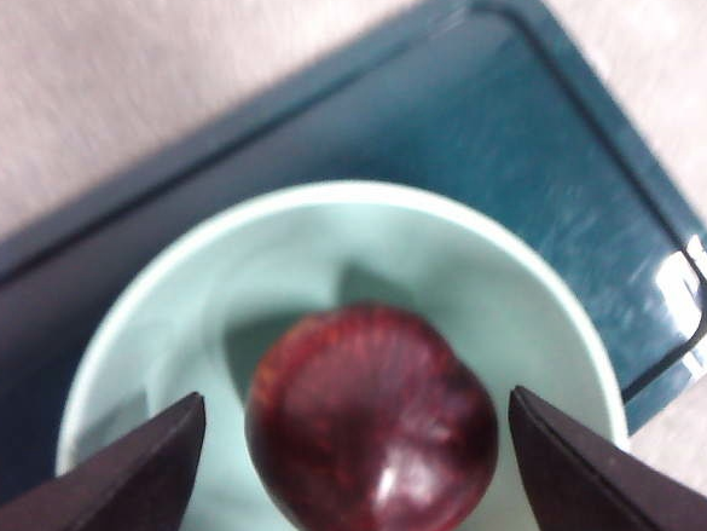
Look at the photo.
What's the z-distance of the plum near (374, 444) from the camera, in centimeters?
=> 11.2 centimeters
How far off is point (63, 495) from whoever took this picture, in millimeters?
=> 81 millimeters
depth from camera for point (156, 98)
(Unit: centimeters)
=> 18.3 centimeters
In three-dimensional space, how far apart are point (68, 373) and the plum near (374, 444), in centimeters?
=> 10.2 centimeters
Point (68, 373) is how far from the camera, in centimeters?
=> 16.3 centimeters
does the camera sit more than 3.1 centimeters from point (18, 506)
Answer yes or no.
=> yes
